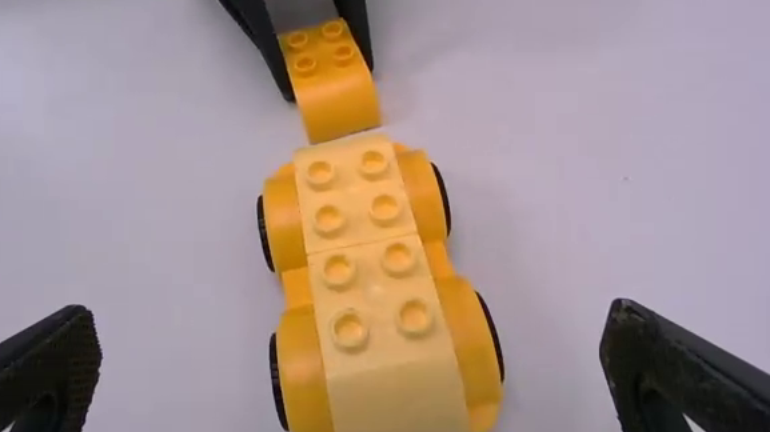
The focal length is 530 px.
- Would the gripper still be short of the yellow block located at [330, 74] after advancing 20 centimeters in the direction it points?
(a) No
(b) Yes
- (a)
